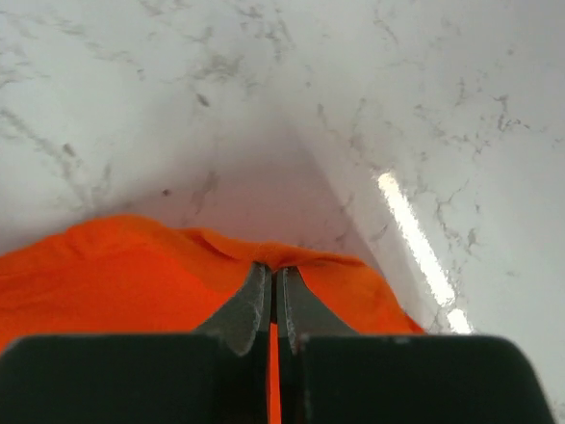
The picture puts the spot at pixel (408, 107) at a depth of 26.9 cm.
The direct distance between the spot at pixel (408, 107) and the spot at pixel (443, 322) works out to 16.5 cm.
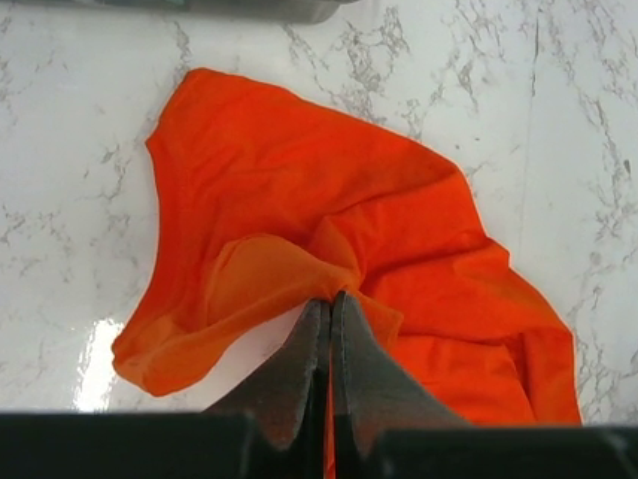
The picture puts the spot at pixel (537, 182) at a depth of 55.1 cm.
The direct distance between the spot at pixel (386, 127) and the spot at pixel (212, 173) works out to 16.5 cm.
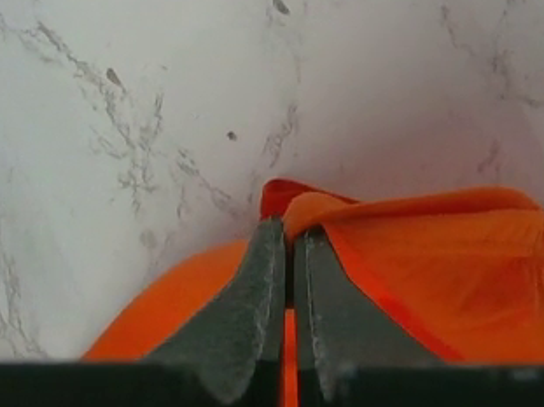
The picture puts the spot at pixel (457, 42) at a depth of 32.3 cm.
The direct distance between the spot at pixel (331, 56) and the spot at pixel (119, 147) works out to 16.1 cm.
